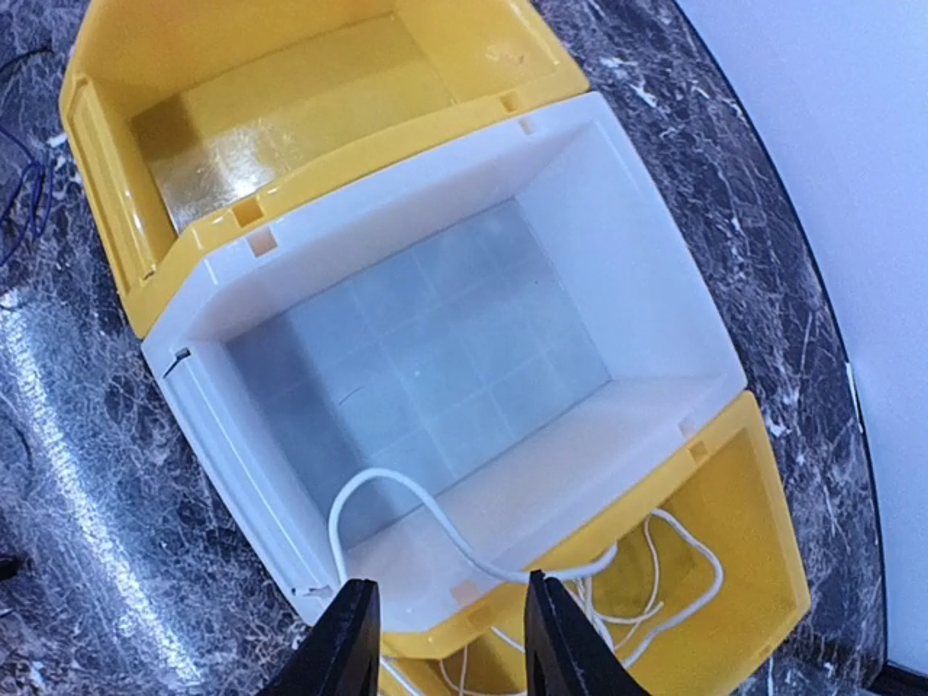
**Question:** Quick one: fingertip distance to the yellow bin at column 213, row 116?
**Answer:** 21.6 cm.

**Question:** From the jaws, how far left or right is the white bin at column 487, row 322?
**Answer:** Right by 1.5 cm.

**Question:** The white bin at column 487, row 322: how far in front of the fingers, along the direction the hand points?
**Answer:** 13.9 cm.

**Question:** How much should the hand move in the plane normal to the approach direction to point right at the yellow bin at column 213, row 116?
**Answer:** Left by 10.9 cm, up by 10.0 cm.

